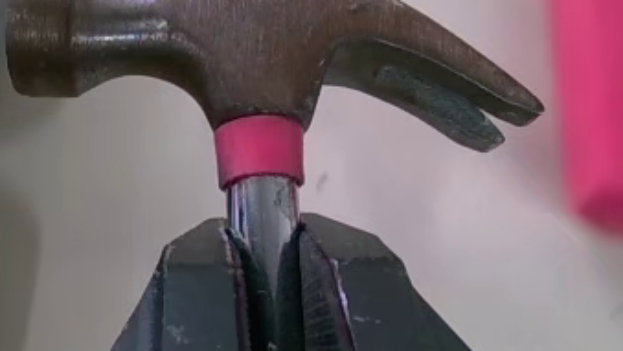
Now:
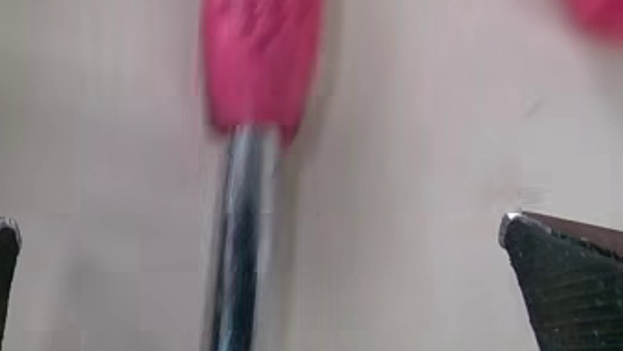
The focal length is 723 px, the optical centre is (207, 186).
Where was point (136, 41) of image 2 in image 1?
hidden
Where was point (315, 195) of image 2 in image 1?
out of view
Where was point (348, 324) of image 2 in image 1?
out of view
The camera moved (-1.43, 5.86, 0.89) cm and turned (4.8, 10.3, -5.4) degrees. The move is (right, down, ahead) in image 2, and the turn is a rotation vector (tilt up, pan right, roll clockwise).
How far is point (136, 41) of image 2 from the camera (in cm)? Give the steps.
In image 1: hidden, so can't triangulate
Estimated depth ~ 14.7 cm
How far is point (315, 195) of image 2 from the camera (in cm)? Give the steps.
In image 1: out of view, so can't triangulate
Estimated depth ~ 14.1 cm
